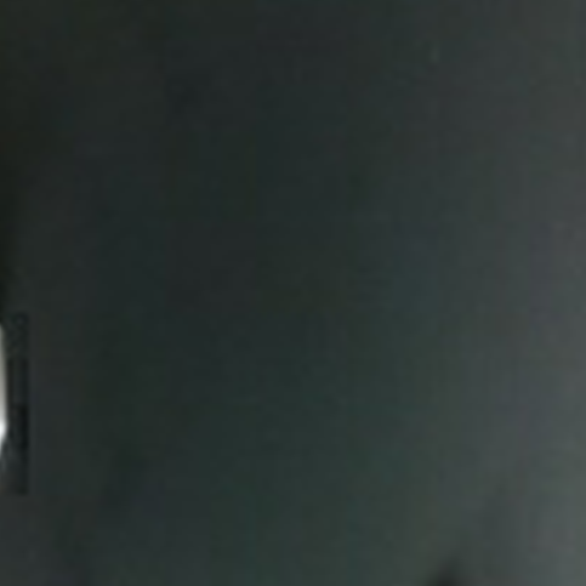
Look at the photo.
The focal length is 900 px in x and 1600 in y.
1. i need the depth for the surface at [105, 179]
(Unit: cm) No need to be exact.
Its depth is about 21 cm.
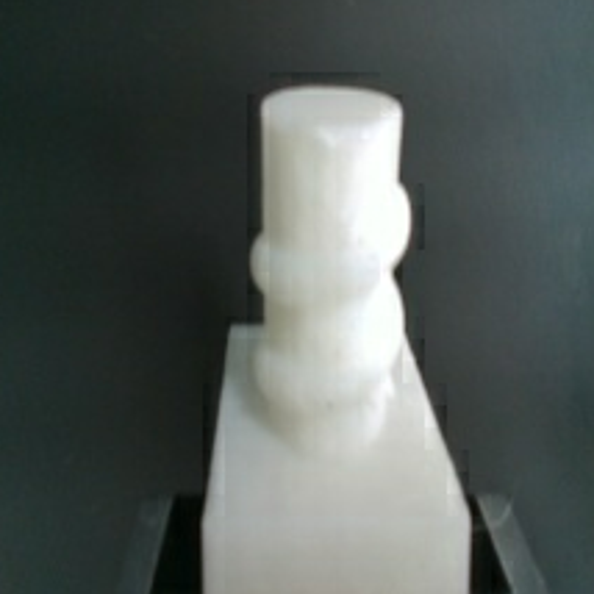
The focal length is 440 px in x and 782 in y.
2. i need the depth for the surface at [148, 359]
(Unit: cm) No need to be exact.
Its depth is about 11 cm.
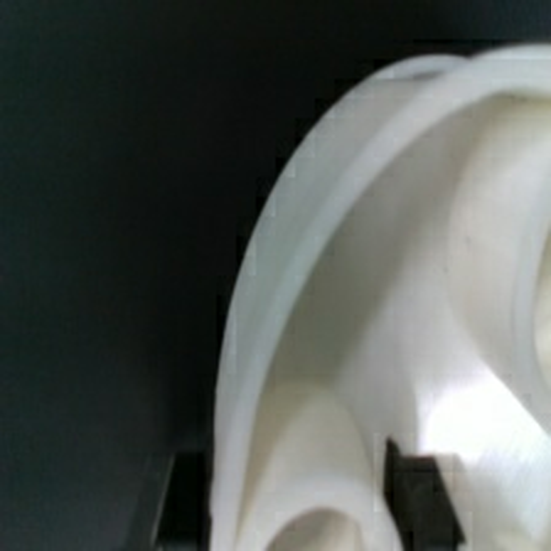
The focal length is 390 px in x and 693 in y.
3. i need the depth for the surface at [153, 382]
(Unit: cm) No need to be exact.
Its depth is about 11 cm.
